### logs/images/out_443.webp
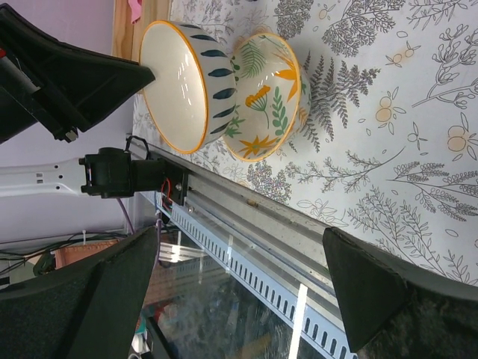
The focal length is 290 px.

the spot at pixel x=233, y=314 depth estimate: 42 cm
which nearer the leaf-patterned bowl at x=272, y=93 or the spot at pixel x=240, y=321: the leaf-patterned bowl at x=272, y=93
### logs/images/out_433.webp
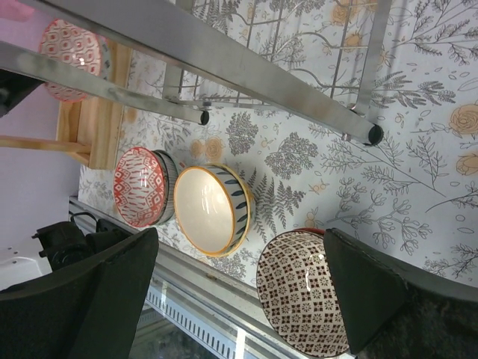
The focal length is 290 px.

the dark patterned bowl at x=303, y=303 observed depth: 32 cm
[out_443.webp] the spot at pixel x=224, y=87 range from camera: 23 cm
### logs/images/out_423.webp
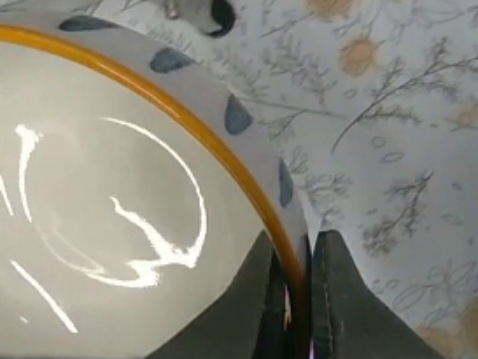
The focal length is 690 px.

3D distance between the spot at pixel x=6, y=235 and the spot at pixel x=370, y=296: 10 cm
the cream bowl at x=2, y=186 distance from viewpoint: 17 cm
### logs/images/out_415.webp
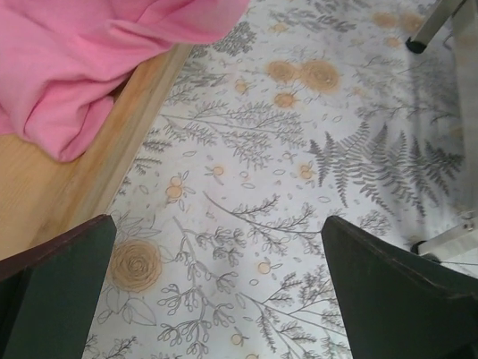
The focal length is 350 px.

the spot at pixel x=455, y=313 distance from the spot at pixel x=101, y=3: 31 cm
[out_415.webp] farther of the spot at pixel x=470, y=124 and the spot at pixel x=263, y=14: the spot at pixel x=263, y=14
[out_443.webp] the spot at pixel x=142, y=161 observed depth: 55 cm
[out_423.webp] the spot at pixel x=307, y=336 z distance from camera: 11 cm
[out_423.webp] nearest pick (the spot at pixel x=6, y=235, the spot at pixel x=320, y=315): the spot at pixel x=320, y=315
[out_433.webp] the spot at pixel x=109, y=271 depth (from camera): 9 cm
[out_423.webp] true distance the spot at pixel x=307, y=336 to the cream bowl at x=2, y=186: 9 cm
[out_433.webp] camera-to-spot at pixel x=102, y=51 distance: 39 cm
